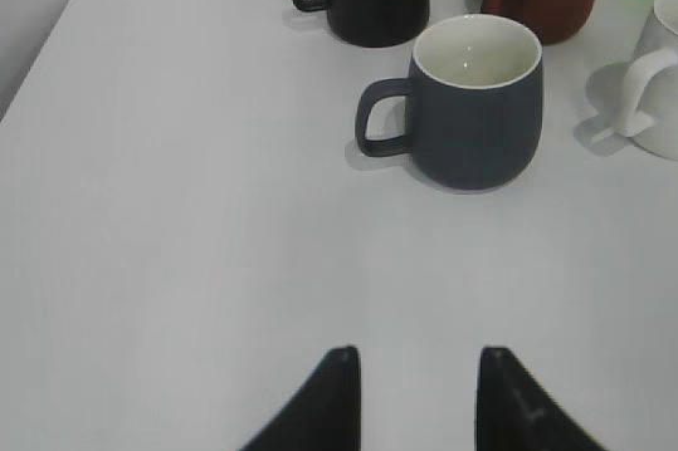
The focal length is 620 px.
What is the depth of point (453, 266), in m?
0.362
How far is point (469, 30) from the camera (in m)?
0.403
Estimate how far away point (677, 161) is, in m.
0.416
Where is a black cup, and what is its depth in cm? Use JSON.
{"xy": [477, 99], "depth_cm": 35.0}
